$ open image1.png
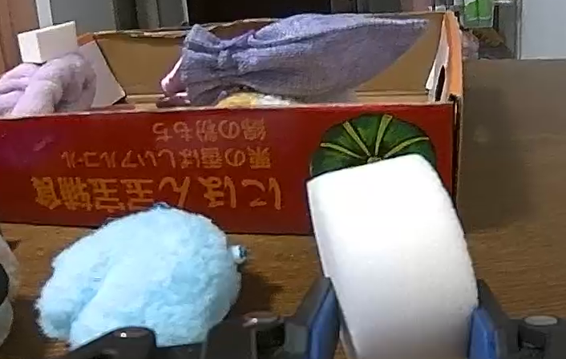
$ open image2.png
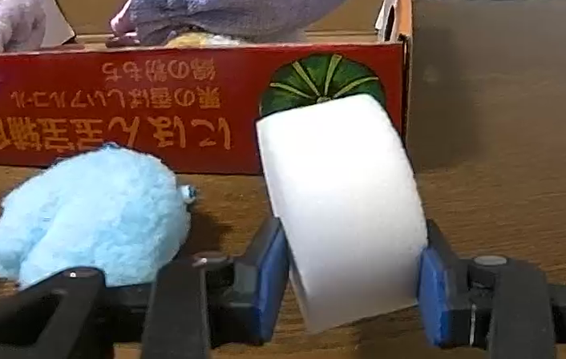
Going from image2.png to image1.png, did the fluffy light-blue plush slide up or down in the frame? Down.
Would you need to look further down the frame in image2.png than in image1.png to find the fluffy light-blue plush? No.
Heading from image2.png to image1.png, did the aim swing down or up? Up.
